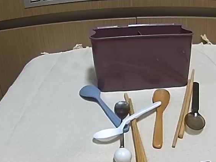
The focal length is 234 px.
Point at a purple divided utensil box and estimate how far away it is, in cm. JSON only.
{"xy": [141, 60], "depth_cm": 40.2}
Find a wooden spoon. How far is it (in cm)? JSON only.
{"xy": [159, 117], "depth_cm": 34.3}
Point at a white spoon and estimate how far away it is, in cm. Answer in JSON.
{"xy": [109, 133], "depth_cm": 31.8}
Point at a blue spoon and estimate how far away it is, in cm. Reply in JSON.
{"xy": [95, 95], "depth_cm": 41.3}
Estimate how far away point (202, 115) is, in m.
0.341
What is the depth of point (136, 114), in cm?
34.3
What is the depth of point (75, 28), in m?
0.619
